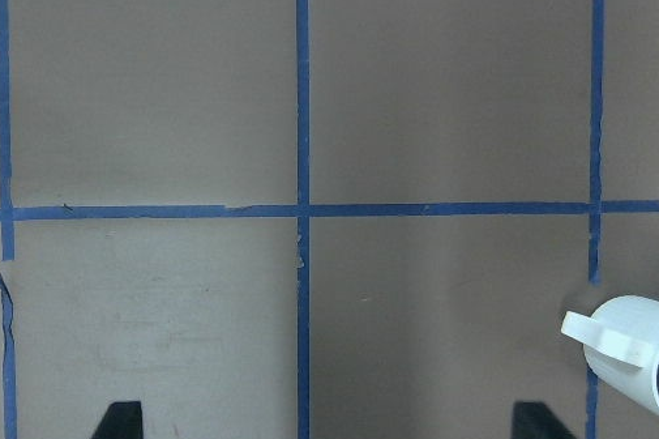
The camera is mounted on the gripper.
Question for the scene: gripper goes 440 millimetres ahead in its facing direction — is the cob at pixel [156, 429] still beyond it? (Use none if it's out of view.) none
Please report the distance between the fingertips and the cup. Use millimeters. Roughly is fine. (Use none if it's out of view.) 347 millimetres
